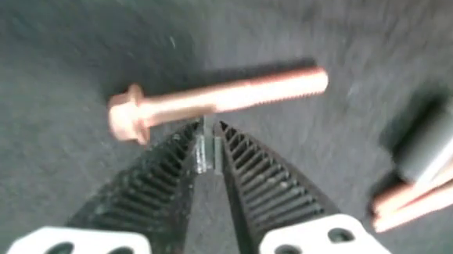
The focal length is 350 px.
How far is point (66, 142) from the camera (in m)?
0.149
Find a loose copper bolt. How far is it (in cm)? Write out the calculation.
Pixel: (215, 98)
Endpoints: (108, 123), (296, 69)
Span in pixels = sqrt((296 - 108)^2 + (123 - 69)^2) = 196 px
Real span: about 7.5 cm
Depth = focal length * real span / span in pixels = 350 * 7.5 / 196 = 13.4 cm
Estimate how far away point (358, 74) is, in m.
0.144
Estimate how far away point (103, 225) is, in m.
0.080
